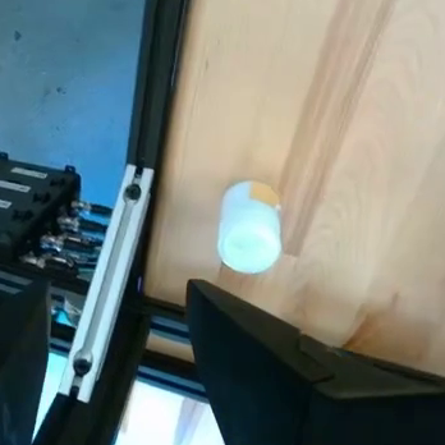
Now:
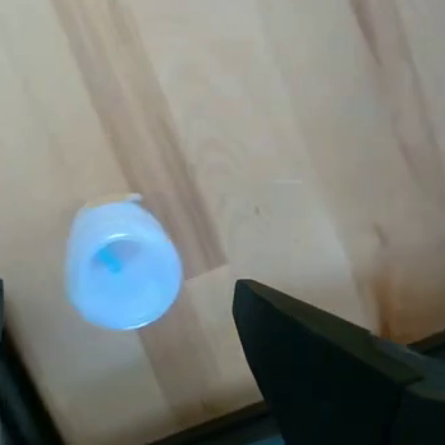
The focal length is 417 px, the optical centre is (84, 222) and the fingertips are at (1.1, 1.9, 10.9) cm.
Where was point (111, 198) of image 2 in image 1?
[264, 196]
